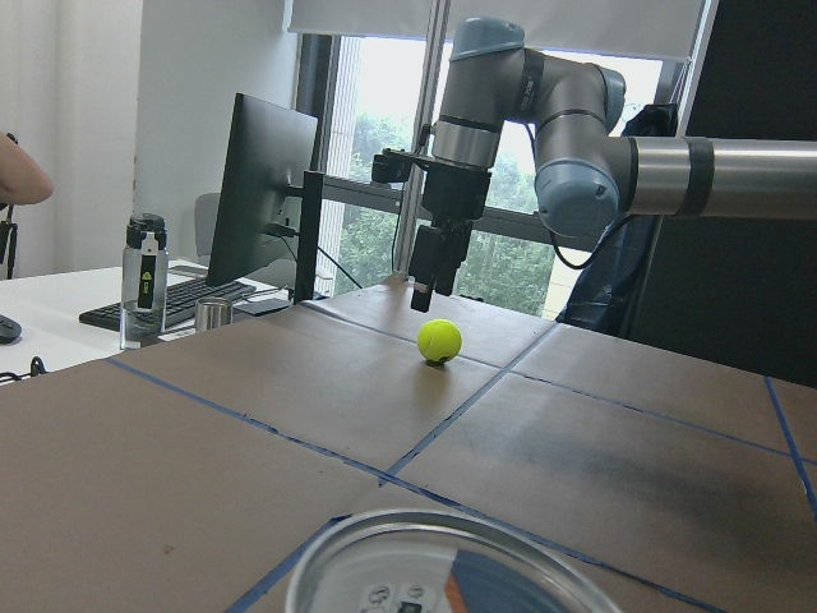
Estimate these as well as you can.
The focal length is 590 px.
**Question:** Can you estimate how wide the ball actually is, in cm? No need to be exact. Just the number.
**Answer:** 7

**Question:** Need the closer of the ball and the can at (401,561) to the camera.
**Answer:** can

**Question:** Give the 3D distance separating the ball at (438,337) and the can at (401,561). Answer in cm. No need to be exact. Just the number.
**Answer:** 45

